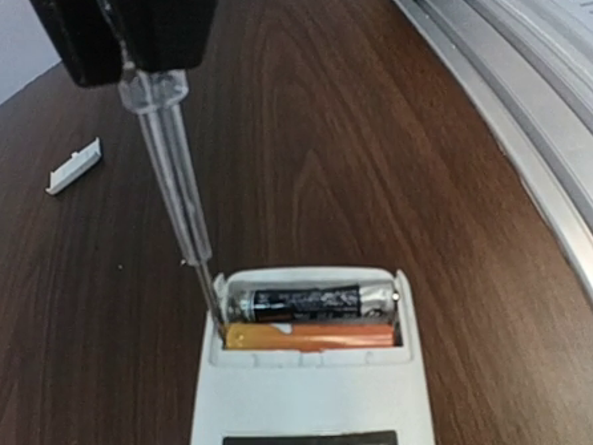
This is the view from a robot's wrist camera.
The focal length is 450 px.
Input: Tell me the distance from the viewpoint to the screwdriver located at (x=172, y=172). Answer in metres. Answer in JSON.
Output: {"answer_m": 0.086}
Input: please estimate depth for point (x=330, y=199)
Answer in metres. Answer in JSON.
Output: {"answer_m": 0.196}
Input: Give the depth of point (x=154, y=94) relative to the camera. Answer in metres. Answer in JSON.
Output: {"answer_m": 0.077}
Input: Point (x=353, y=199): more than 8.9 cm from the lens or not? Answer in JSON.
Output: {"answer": true}
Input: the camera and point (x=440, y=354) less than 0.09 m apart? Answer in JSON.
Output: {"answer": false}
